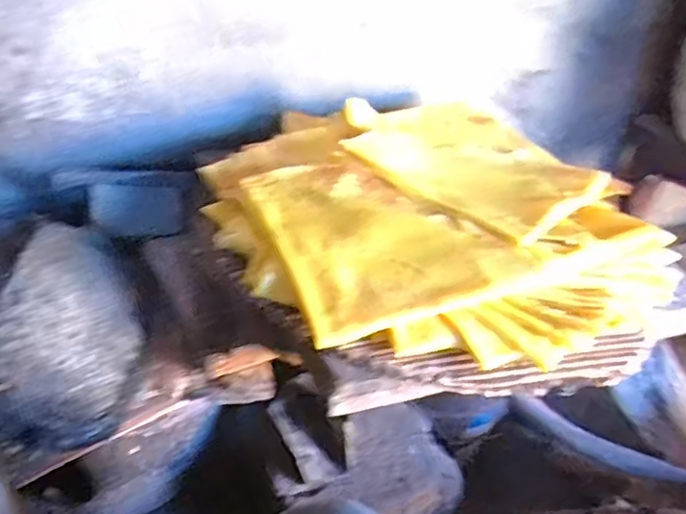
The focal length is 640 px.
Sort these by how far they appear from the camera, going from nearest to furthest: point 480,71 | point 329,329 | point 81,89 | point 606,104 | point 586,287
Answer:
1. point 329,329
2. point 586,287
3. point 81,89
4. point 480,71
5. point 606,104

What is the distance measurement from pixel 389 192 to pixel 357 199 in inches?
1.56

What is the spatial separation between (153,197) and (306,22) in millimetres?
333

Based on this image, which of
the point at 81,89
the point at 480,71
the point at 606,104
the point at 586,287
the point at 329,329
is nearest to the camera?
the point at 329,329

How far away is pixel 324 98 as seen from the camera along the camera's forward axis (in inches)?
37.66

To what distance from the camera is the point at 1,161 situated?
0.80 m

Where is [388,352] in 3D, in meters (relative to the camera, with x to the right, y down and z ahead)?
(0.041, 0.086, 0.574)

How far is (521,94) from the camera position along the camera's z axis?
3.856ft

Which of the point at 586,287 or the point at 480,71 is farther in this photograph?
the point at 480,71

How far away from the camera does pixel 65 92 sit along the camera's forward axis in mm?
805

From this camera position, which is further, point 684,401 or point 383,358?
point 684,401

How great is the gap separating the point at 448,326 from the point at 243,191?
0.914 feet

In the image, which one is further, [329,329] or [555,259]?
[555,259]

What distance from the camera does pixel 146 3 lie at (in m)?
0.80

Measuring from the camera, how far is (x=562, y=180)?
834mm

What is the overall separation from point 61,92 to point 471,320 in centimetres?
58.8

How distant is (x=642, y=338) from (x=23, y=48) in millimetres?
772

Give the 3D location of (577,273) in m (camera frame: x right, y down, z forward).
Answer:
(0.236, 0.017, 0.660)

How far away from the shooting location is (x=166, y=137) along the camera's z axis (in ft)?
2.98

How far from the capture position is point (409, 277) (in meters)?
0.61

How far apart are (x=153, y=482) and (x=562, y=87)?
0.96 metres

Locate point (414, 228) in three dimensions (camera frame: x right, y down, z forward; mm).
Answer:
(74, -29, 668)

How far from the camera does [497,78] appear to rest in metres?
1.12
